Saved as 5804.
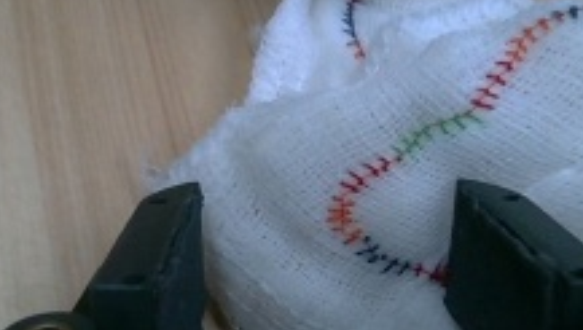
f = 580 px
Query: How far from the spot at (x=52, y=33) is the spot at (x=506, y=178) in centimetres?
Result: about 10.3cm
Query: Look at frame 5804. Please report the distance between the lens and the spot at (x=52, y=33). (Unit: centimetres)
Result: about 13.3cm
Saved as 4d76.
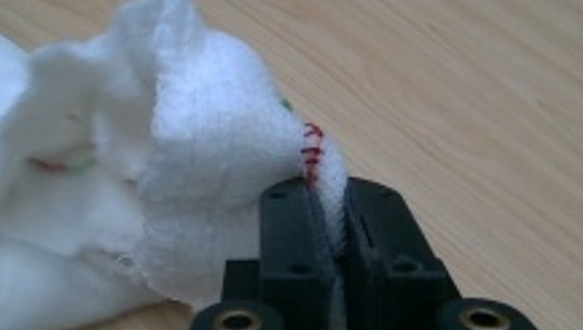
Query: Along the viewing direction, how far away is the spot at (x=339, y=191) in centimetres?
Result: about 10.1cm
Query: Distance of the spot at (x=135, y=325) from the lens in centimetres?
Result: about 18.6cm
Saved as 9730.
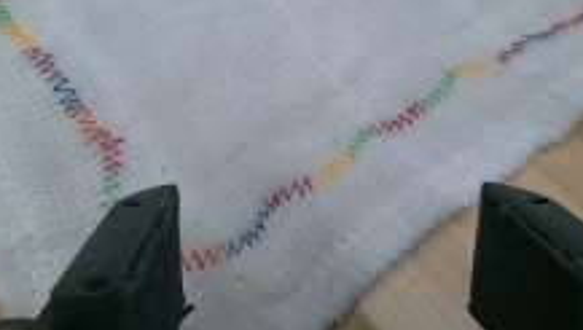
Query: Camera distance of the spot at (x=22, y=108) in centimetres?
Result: about 13.3cm
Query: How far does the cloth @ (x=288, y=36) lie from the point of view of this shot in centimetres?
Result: about 15.6cm
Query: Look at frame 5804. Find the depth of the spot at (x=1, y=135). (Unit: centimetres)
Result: about 11.8cm
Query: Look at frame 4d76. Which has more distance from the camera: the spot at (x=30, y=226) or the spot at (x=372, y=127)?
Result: the spot at (x=372, y=127)
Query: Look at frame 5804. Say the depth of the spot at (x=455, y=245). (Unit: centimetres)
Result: about 8.6cm
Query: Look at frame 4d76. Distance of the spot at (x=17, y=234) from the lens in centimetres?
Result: about 16.7cm
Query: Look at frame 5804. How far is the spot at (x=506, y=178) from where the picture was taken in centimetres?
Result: about 8.9cm
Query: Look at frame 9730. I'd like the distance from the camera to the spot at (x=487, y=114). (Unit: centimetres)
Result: about 15.5cm
